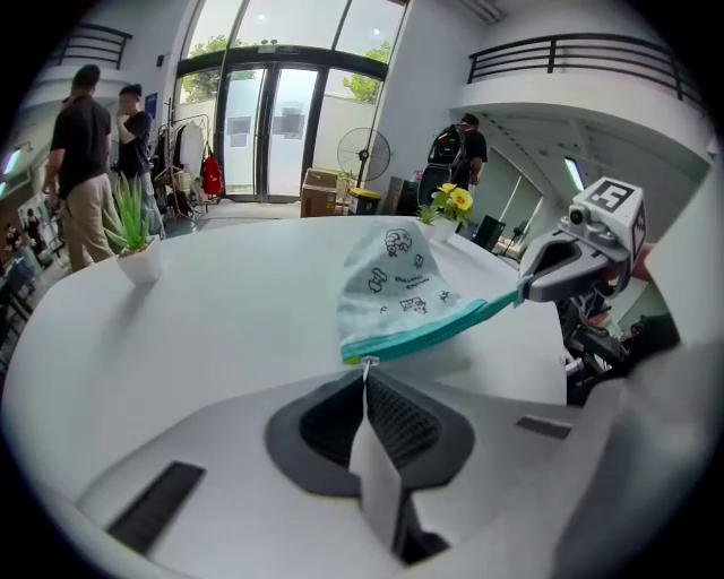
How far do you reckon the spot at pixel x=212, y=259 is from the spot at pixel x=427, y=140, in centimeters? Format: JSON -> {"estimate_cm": 334.2}
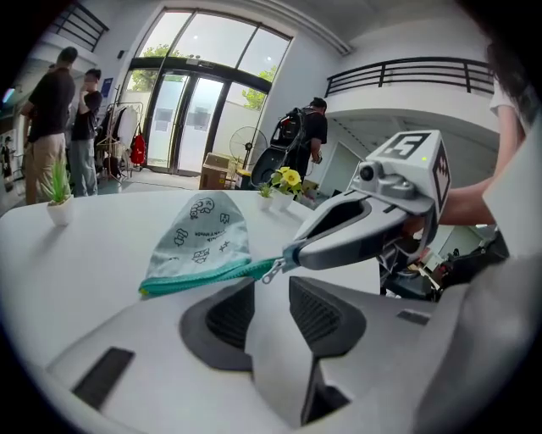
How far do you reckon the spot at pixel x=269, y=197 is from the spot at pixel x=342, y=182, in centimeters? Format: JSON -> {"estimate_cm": 472.7}
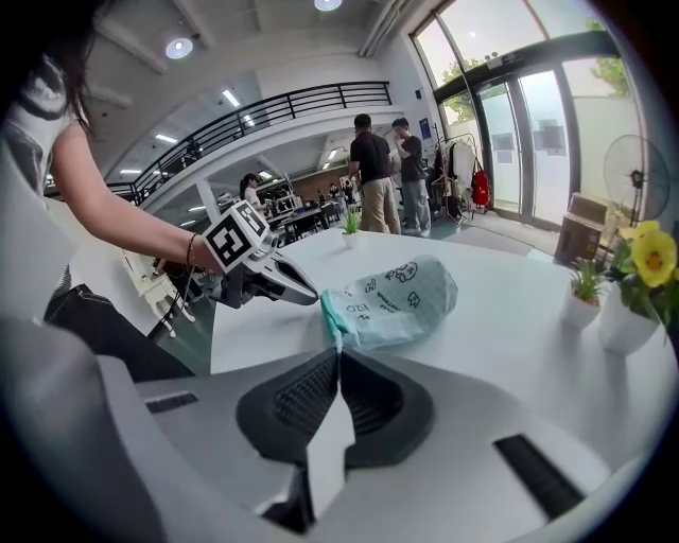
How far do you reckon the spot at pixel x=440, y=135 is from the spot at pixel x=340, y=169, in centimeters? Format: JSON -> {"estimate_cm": 298.6}
